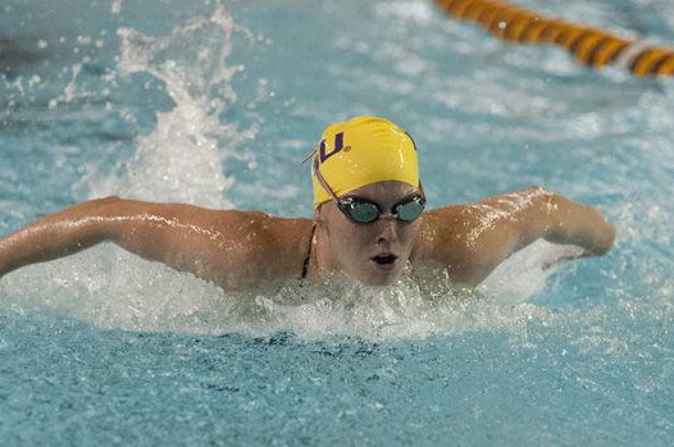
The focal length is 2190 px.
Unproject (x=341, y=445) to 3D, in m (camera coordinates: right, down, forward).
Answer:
(0.01, 0.55, 5.42)

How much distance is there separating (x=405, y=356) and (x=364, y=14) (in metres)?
7.52

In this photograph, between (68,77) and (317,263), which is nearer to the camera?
(317,263)

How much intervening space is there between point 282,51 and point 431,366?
5992 mm

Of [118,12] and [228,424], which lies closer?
[228,424]

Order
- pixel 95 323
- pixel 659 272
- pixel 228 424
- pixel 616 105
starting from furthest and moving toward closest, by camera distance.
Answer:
pixel 616 105 > pixel 659 272 > pixel 95 323 > pixel 228 424

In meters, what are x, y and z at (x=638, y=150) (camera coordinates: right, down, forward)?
(1.38, -0.33, 10.04)

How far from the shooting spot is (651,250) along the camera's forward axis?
8.22 m

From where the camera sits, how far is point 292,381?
19.6 feet

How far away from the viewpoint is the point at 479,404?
19.2ft

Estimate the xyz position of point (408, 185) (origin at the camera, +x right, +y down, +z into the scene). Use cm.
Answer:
(19, -10, 587)

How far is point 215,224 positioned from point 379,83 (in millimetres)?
5325

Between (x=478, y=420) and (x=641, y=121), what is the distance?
520 cm

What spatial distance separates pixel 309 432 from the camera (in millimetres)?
5532

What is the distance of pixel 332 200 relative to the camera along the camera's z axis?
19.8 feet

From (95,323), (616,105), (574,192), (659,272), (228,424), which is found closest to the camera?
(228,424)

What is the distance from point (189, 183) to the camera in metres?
8.67

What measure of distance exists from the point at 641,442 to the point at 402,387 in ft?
2.38

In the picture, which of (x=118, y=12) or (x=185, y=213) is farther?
(x=118, y=12)

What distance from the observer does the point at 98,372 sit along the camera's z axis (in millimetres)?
5920

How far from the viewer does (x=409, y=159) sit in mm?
6038

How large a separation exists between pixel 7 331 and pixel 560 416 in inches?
64.5

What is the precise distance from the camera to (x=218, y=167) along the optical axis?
898cm
